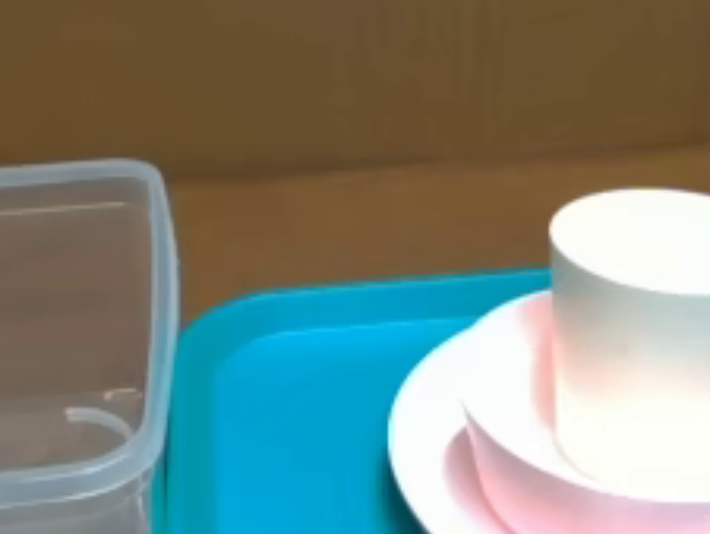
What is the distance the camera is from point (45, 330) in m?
0.400

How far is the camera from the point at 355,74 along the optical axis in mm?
603

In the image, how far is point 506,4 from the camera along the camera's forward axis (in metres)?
0.594

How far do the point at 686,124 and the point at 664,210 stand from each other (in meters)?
0.320

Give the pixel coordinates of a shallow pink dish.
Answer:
(531,450)

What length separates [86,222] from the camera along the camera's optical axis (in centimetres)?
38.1

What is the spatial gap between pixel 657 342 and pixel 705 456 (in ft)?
0.148

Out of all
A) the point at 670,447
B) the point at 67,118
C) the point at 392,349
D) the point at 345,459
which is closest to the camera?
the point at 670,447

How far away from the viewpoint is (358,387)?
418 mm

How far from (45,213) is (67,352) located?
0.062m

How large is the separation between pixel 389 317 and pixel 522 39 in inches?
8.91

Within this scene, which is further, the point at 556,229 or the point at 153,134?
the point at 153,134

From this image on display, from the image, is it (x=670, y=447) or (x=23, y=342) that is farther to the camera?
(x=23, y=342)

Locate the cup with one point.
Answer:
[667,323]

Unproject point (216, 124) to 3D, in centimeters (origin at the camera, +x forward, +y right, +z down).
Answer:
(60.8, -8.2, -8.3)

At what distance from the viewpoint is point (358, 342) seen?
0.448 meters

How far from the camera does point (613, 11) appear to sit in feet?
1.980

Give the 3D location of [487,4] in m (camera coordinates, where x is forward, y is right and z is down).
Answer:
(0.592, 0.075, -0.149)

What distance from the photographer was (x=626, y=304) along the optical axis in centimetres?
30.5
